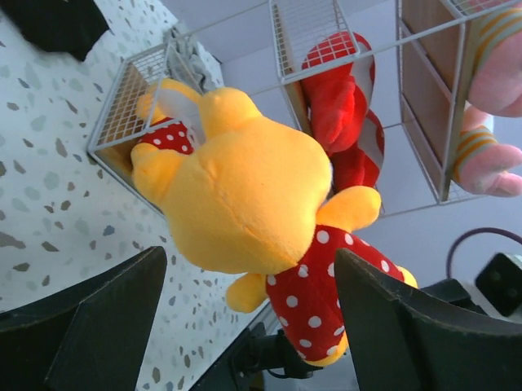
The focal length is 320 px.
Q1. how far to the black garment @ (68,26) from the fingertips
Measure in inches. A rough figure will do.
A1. About 15 inches.

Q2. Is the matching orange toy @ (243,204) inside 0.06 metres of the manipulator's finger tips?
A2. Yes.

